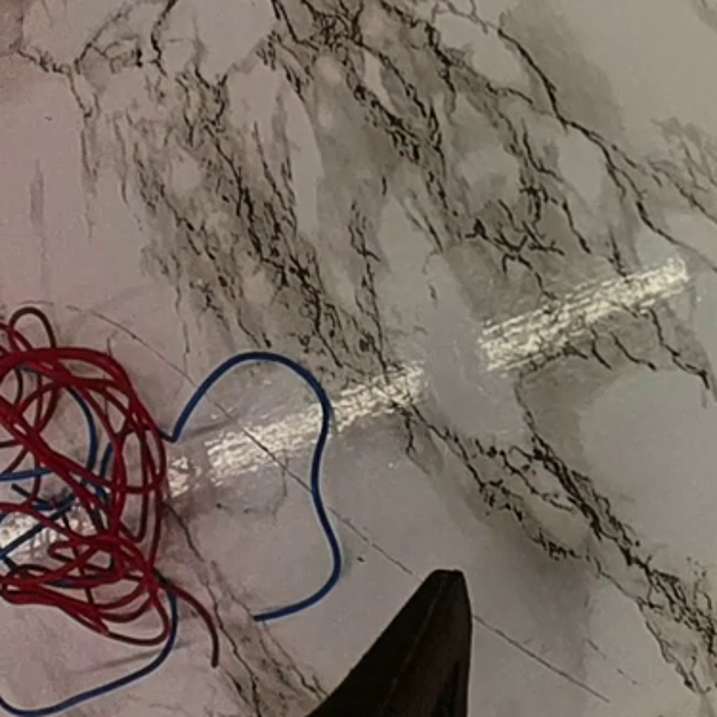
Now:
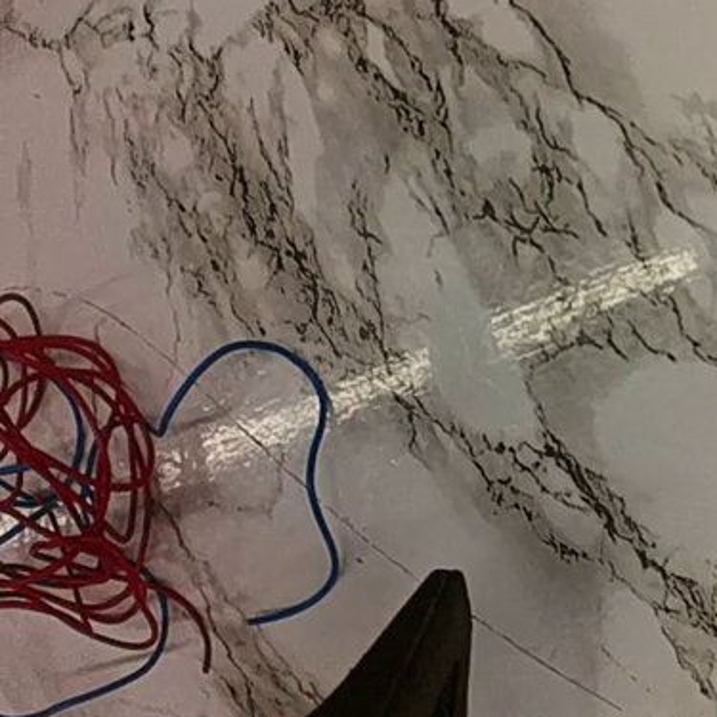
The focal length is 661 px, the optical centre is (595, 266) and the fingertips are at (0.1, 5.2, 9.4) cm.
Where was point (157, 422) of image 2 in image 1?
[170, 429]
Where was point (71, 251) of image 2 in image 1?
[84, 267]
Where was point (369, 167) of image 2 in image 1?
[368, 189]
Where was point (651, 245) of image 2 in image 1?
[632, 261]
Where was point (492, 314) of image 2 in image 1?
[483, 327]
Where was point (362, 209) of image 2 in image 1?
[361, 228]
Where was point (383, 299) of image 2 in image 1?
[381, 313]
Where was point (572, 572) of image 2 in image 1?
[561, 569]
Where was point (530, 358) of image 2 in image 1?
[519, 367]
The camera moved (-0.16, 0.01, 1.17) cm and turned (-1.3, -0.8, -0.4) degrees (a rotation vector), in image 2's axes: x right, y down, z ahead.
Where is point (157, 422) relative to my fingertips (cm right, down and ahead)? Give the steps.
In image 1: (170, 429)
Lens distortion: too large to triangulate
Depth by eye ≈ 14.3 cm
Right of the camera ≈ -11.5 cm
Down from the camera ≈ 4.1 cm
From the fingertips = (right, down, depth) - fingertips = (-11.5, 4.1, 14.3) - (0.1, 5.2, 9.4) = (-11.6, -1.1, 4.9) cm
Between the fingers? no
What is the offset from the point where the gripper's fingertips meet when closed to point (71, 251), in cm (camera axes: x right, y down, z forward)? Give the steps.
In image 1: (84, 267)
Lens distortion: too large to triangulate
Depth by eye ≈ 14.3 cm
Right of the camera ≈ -14.5 cm
Down from the camera ≈ -0.4 cm
From the fingertips = (right, down, depth) - fingertips = (-14.5, -0.4, 14.3) - (0.1, 5.2, 9.4) = (-14.6, -5.6, 4.9) cm
Between the fingers? no
